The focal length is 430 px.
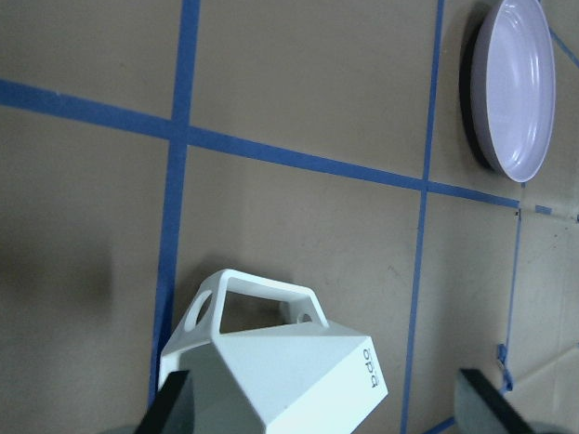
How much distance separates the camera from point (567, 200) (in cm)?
68.5

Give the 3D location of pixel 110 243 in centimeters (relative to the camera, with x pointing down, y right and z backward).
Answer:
(1.2, -8.0, -19.3)

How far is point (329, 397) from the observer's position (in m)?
0.199

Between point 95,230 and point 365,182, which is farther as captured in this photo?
point 365,182

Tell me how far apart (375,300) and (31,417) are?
9.34 inches

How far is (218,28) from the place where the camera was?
224 mm

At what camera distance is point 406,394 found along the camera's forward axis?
38.1 centimetres

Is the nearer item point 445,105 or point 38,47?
point 38,47

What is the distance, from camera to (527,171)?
0.487m

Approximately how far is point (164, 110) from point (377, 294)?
21.7 cm

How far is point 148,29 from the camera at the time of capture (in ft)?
0.651

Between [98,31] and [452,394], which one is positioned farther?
[452,394]

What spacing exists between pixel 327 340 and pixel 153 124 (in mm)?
138

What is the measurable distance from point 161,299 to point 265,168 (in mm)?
94

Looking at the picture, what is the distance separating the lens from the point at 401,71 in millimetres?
340

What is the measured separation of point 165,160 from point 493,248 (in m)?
0.412

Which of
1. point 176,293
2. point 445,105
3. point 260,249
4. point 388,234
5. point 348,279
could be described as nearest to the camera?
point 176,293

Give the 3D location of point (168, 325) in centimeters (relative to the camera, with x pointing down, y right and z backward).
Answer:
(5.4, -6.0, -21.5)

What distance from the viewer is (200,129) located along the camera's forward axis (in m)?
0.221

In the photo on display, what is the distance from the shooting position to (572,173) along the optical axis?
69.6 cm

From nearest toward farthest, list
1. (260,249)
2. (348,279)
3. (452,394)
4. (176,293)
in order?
(176,293), (260,249), (348,279), (452,394)

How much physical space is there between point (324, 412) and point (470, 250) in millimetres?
315

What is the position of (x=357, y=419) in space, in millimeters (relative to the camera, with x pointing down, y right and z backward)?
(102, 34, -215)
